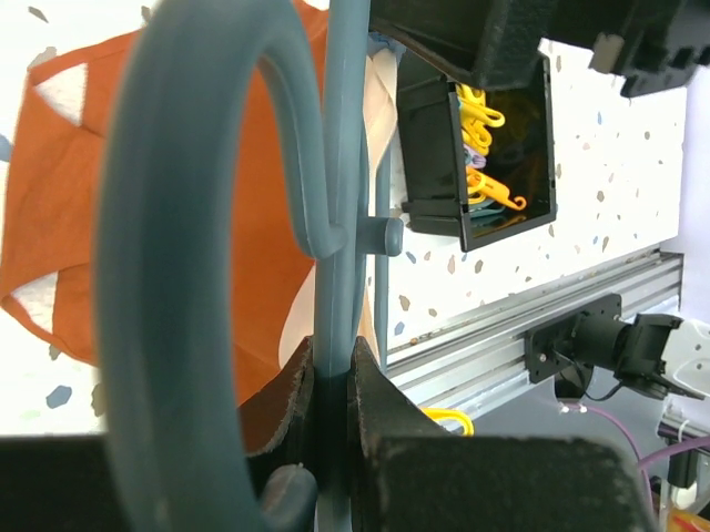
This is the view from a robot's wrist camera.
Operator: Give an estimate of the distance between point 653,38 and point 653,220. Answer in millimetres.
Robot: 653 millimetres.
Operator: Along the viewing direction, how far away is point 485,154 (millimetres)?
Robot: 425 millimetres.
Operator: Depth of point 465,360 from the viewer (millimetres)?
Robot: 471 millimetres.
